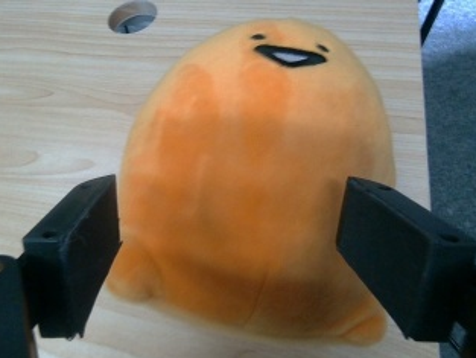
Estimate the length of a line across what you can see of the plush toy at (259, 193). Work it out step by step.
True size ~ 12.7 cm
Endpoints: (243, 331), (280, 21)
Size in the image = sqrt((280 - 243)**2 + (331 - 21)**2) = 312 px
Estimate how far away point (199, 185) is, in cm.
11.7
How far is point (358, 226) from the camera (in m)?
0.087
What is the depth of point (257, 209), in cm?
10.9
